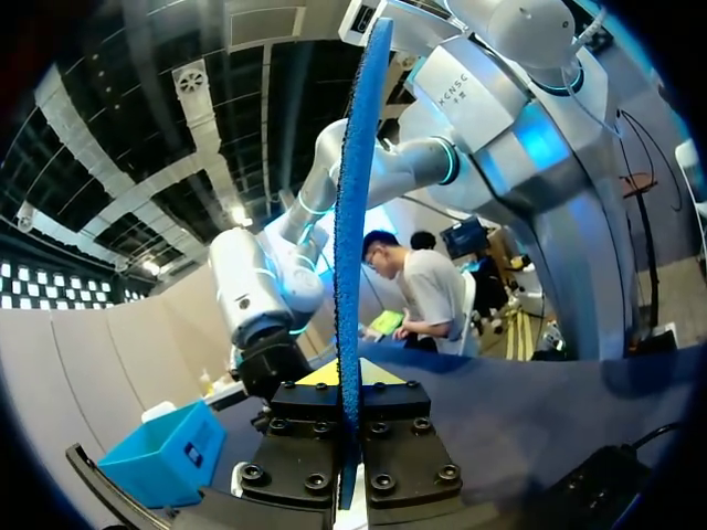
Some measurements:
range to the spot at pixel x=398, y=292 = 2.27 m.
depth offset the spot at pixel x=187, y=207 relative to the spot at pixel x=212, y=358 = 2.46 m.
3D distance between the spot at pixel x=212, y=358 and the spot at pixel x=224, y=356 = 0.17 m.
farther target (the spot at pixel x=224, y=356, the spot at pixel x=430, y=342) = The spot at pixel x=224, y=356.
